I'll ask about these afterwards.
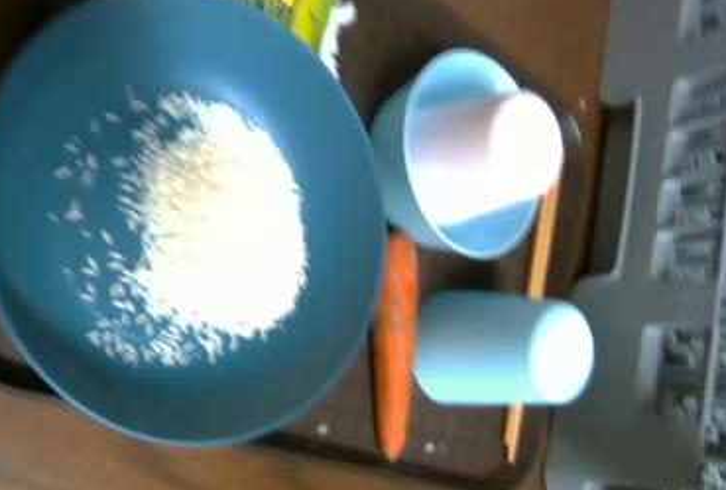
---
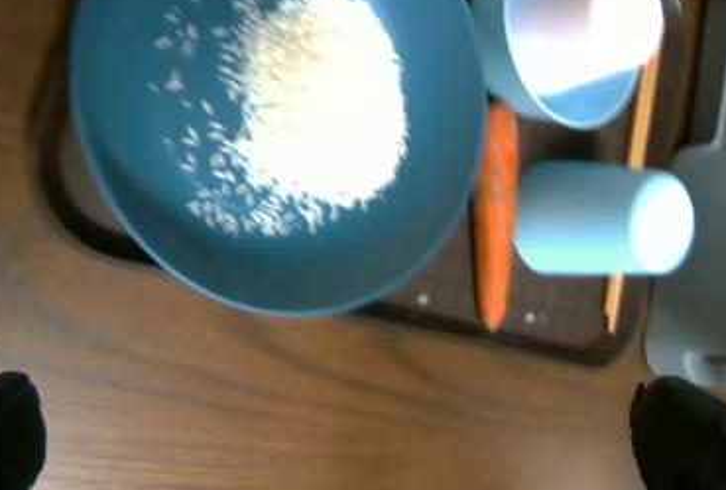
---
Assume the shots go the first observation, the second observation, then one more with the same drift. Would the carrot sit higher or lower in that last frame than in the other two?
higher
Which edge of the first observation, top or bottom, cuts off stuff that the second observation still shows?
bottom
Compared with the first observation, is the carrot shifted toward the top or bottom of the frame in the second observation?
top
